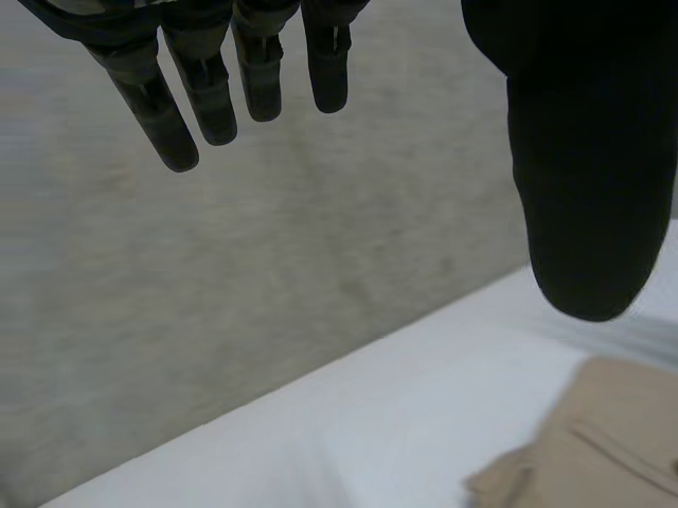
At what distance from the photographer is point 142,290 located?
0.62m

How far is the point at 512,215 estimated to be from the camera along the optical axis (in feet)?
2.65

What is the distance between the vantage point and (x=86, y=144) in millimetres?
580

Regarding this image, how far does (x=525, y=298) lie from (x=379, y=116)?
39.5 centimetres

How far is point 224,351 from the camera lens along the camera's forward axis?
2.192 feet

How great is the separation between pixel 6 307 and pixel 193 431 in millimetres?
320

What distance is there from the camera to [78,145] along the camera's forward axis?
22.75 inches

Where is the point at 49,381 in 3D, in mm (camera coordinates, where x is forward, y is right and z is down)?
(597, -421, 180)

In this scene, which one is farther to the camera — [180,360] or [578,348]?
[180,360]

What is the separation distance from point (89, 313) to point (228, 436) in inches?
10.68

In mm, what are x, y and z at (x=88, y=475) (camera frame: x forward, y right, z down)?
(622, -380, 330)

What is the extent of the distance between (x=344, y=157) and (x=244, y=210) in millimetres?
189

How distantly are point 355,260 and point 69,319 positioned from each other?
444 millimetres

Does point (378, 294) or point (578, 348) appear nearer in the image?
point (578, 348)

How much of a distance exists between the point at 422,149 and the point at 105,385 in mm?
640

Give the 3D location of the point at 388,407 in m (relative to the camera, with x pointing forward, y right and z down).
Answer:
(0.541, 0.063, 0.196)

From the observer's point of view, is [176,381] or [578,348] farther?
[176,381]

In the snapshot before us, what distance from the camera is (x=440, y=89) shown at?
0.73 m

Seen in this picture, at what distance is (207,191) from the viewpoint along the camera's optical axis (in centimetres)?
63.6

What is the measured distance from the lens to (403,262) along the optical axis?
74.8 centimetres

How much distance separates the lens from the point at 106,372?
2.028ft
